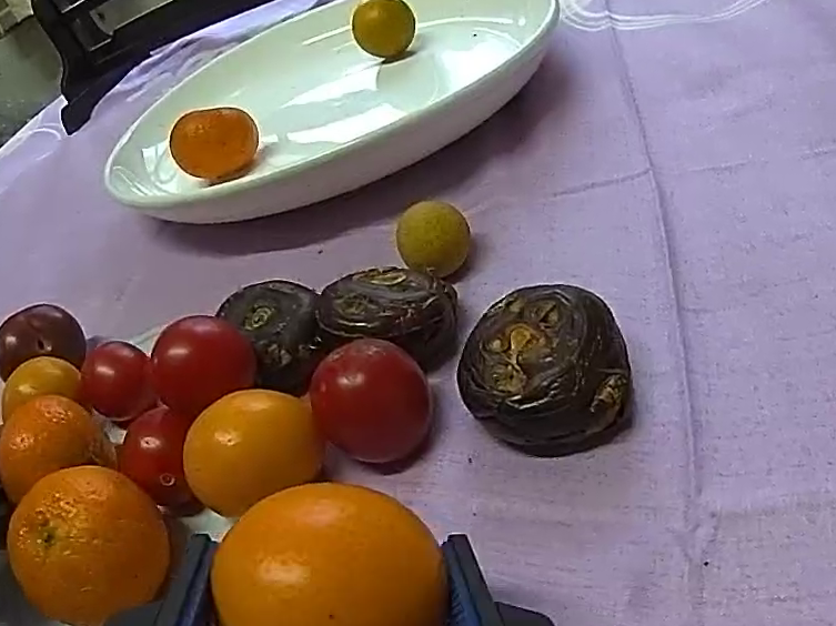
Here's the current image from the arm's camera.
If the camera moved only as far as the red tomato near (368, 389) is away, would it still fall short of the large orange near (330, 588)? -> no
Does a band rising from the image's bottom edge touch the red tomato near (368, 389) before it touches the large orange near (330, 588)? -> no
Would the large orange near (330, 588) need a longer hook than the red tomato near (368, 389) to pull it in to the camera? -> no
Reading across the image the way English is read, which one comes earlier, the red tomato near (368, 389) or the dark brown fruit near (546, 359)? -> the red tomato
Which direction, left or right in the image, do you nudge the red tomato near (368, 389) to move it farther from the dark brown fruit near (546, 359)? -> left
